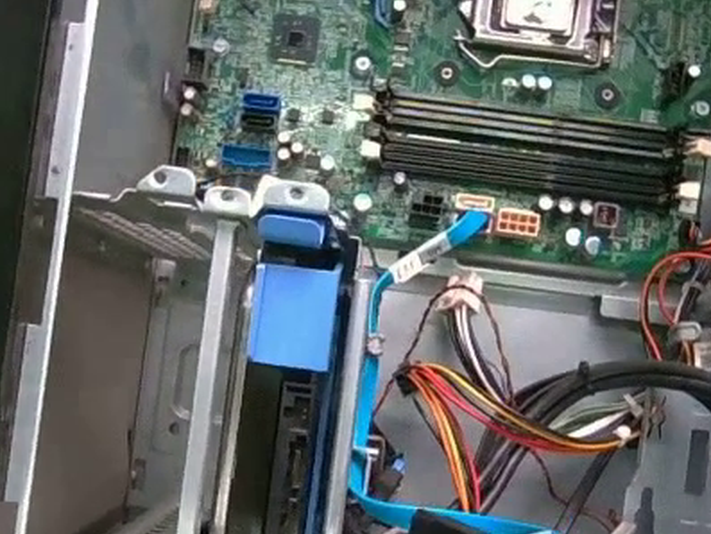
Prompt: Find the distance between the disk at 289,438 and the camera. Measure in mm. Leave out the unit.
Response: 189

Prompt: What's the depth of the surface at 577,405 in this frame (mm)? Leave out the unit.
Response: 318

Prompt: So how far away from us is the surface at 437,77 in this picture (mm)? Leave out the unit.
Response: 345

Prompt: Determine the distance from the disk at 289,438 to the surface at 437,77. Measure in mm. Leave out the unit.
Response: 214

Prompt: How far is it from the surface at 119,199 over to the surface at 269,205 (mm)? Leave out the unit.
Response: 41

